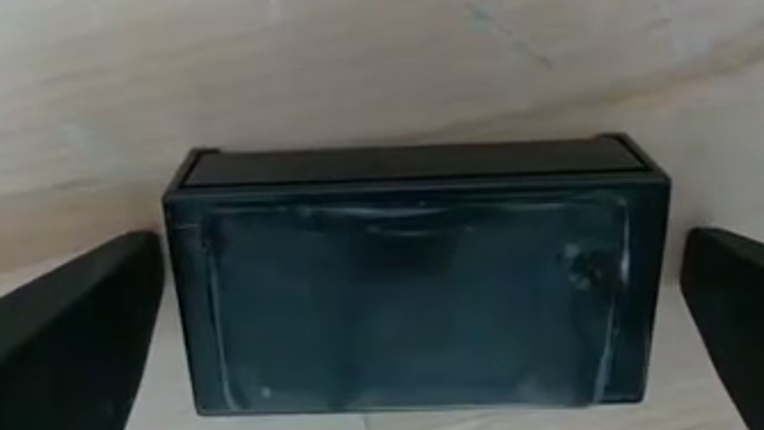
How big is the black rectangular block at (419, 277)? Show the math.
Physical size ≈ 6.1 cm
Opposite edges: (177, 287), (659, 268)
Size in pixels = √((659 − 177)² + (287 − 268)²) = 482 px
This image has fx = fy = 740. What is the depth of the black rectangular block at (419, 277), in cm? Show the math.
Depth = focal length × physical size / size in pixels = 740 × 6.1 / 482 = 9.4 cm
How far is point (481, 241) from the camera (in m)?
0.092
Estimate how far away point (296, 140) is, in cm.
10.4
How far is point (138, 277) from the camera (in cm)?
9.8
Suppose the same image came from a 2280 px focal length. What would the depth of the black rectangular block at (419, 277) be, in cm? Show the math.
Depth = focal length × physical size / size in pixels = 2280 × 6.1 / 482 = 28.9 cm
